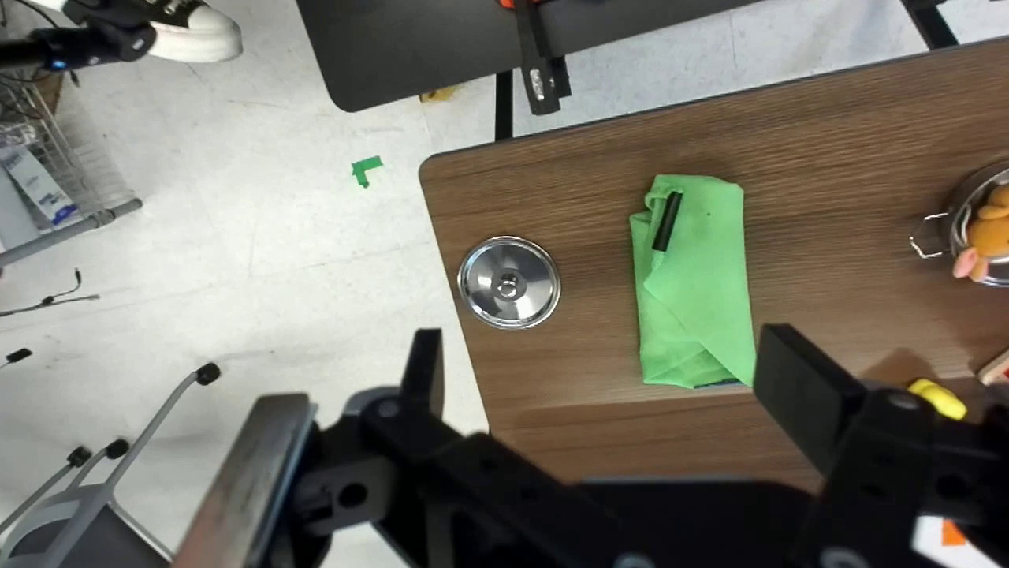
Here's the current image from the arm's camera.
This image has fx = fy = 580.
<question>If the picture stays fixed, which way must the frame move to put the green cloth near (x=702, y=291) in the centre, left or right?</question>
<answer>right</answer>
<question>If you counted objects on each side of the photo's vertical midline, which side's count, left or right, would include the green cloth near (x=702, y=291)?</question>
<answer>right</answer>
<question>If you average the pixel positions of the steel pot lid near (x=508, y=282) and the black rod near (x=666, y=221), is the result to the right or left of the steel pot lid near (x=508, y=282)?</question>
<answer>right</answer>
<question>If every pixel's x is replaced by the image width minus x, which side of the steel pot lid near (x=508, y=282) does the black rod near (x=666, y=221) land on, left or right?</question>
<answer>left</answer>
